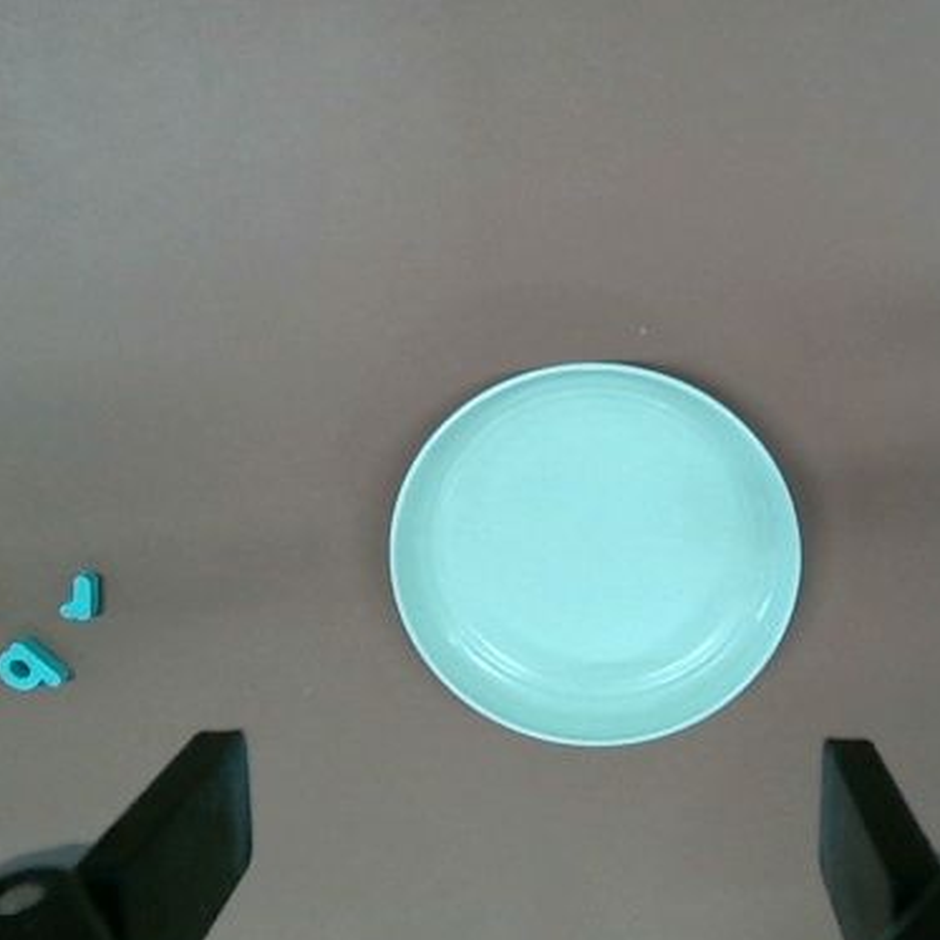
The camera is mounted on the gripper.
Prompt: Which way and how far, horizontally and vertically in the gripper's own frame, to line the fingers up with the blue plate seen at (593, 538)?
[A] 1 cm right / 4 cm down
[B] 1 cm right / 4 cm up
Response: [A] 1 cm right / 4 cm down

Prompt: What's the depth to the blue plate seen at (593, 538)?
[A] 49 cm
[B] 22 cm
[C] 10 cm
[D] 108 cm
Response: [A] 49 cm

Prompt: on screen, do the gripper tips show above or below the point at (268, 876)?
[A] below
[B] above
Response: [B] above

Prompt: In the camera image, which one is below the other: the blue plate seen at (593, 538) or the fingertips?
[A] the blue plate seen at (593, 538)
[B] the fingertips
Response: [B] the fingertips

